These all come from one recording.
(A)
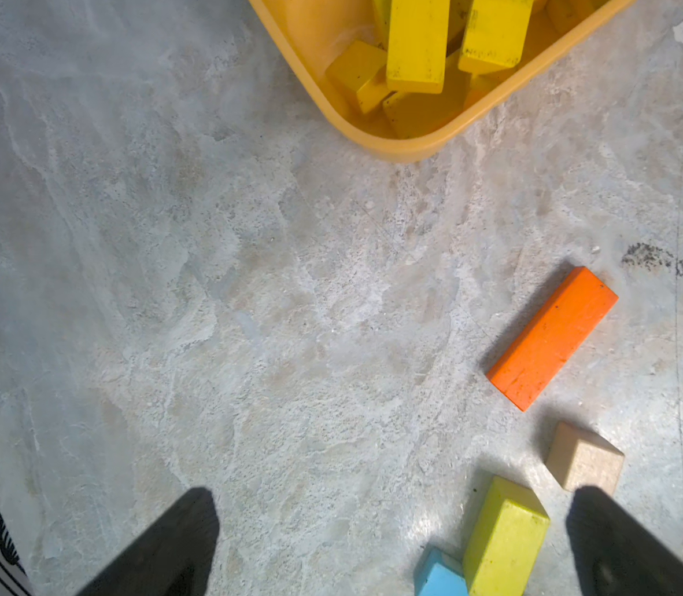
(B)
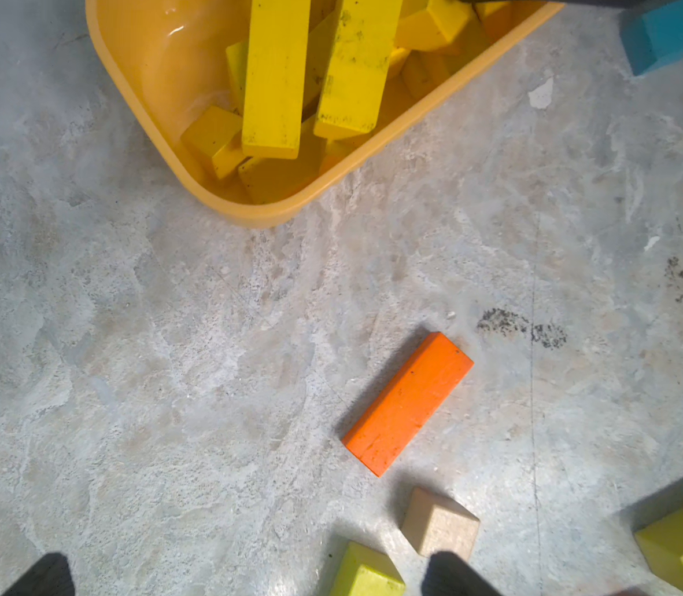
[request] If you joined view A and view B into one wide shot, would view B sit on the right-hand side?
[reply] yes
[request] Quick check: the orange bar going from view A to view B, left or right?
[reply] left
